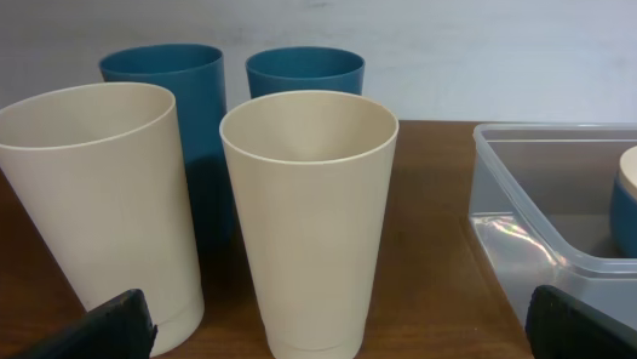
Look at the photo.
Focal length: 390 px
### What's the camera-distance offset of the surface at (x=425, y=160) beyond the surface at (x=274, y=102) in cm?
27.7 centimetres.

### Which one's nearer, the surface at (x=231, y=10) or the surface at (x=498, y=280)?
The surface at (x=498, y=280).

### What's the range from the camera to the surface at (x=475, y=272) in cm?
33.8 centimetres.

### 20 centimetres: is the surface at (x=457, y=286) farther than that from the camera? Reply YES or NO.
YES.

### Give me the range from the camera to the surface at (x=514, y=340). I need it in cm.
27.9 centimetres.

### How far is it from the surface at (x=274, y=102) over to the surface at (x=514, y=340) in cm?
23.9 centimetres.

